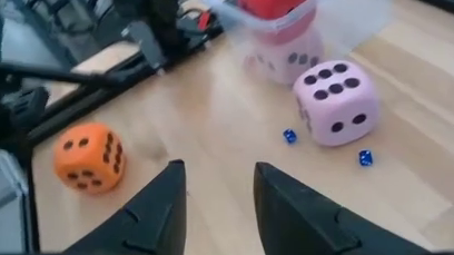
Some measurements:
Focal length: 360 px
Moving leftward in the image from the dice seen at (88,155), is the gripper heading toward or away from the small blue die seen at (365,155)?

away from

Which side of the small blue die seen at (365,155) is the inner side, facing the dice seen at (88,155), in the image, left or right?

left

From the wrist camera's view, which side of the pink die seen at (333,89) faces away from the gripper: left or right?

right

